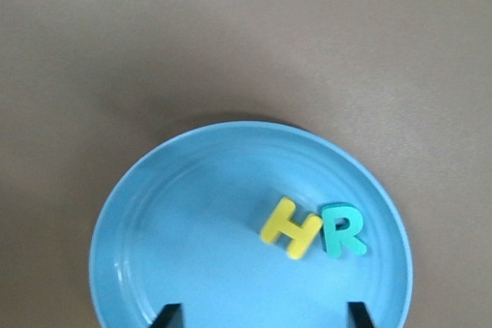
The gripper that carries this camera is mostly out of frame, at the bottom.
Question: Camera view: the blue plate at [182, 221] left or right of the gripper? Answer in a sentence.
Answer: The side of the gripper that the blue plate is on is the left.

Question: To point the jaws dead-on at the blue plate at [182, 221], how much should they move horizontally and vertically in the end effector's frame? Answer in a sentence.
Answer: Move the gripper 5.8 centimeters to the left and 2.3 centimeters up.

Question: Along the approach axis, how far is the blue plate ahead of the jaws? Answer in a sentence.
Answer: The fingertips would draw level with the blue plate after a forward move of 8.1 centimeters.

